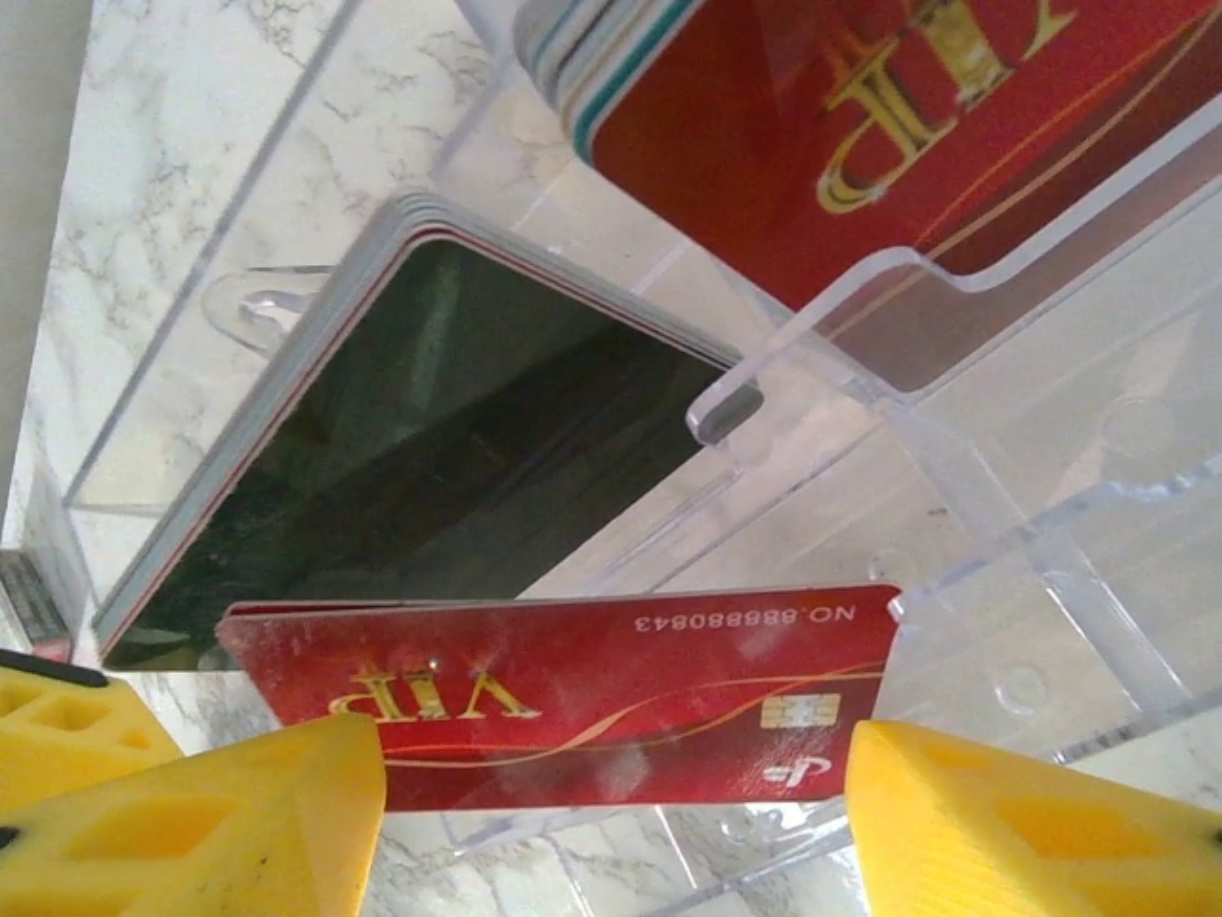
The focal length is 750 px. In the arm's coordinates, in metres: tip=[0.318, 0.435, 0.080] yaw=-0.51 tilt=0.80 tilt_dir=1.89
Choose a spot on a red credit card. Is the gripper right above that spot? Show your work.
Red credit card: at (642, 698)
Going straight down, the gripper lands at: (681, 728)
Offset right in the image ≈ -0.003 m
Offset up in the image ≈ 0.004 m
Image right, in the arm's axes = (cos(yaw), sin(yaw)) = (cos(-0.51), sin(-0.51)) = (0.873, -0.488)
Image up, in the arm's axes = (-sin(yaw), cos(yaw)) = (0.488, 0.873)
Move = offset right × image right + offset up × image up = -0.003 × (0.873, -0.488) + 0.004 × (0.488, 0.873) = (-0.001, 0.005) m
Target = tip + move = (0.318, 0.435) + (-0.001, 0.005) = (0.317, 0.440) m
Length of the move = √((-0.001)² + 0.005²) = 0.005 m
Lined up (within 0.02 m)? 0.005 < 0.02, so yes
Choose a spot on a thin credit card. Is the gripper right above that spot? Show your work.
Thin credit card: at (468, 405)
Going straight down, the gripper lands at: (681, 728)
Offset right in the image ≈ -0.005 m
Offset up in the image ≈ 0.042 m
Image right, in the arm's axes = (cos(yaw), sin(yaw)) = (cos(-0.51), sin(-0.51)) = (0.873, -0.488)
Image up, in the arm's axes = (-sin(yaw), cos(yaw)) = (0.488, 0.873)
Move = offset right × image right + offset up × image up = -0.005 × (0.873, -0.488) + 0.042 × (0.488, 0.873) = (0.016, 0.039) m
Target = tip + move = (0.318, 0.435) + (0.016, 0.039) = (0.334, 0.474) m
Length of the move = √(0.016² + 0.039²) = 0.042 m
Lined up (within 0.02 m)? 0.042 ≥ 0.02, so no
